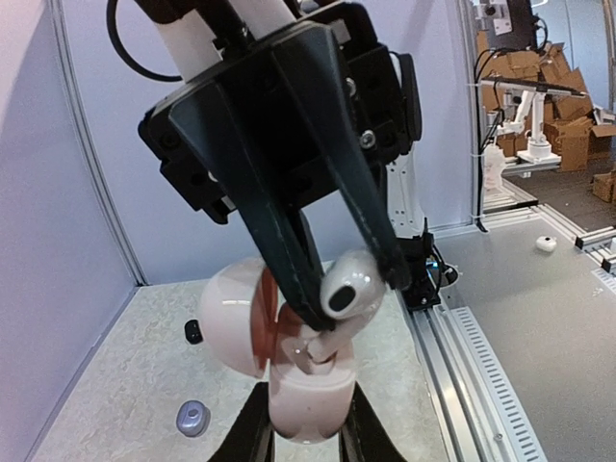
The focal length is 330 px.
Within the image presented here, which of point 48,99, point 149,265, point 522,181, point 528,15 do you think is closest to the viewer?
point 528,15

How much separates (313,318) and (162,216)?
2.957 feet

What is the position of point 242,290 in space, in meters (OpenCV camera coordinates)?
(-0.014, 0.014, 0.072)

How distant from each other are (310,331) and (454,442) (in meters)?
0.42

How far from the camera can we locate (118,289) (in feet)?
2.75

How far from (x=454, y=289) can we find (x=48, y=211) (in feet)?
3.06

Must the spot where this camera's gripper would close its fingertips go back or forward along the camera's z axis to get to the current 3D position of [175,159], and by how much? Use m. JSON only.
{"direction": "forward", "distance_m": 0.025}

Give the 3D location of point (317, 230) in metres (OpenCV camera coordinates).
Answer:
(0.031, 0.011, 0.867)

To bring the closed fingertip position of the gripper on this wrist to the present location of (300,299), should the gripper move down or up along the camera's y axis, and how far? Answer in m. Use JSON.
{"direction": "up", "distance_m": 0.038}

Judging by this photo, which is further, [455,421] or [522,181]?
[522,181]

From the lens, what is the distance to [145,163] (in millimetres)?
803

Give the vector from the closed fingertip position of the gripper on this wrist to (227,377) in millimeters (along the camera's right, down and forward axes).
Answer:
(-139, 218, 440)

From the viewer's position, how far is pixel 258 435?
66 mm

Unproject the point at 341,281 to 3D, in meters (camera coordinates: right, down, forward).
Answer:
(0.007, 0.011, 0.062)

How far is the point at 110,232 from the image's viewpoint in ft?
2.80

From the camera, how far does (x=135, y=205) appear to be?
0.86 meters

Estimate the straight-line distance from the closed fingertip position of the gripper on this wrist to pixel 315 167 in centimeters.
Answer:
8.3

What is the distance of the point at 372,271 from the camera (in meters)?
0.06

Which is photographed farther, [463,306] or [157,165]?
[157,165]

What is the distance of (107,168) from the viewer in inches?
31.88

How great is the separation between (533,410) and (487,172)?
0.85m

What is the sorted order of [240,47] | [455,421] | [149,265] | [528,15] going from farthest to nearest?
[149,265] > [528,15] > [455,421] > [240,47]

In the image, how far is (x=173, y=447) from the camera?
40.4cm

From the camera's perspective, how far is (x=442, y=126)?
0.74 metres

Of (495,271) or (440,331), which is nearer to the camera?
(440,331)

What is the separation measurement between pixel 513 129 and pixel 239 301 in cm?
136.8

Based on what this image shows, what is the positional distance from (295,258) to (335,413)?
0.04m
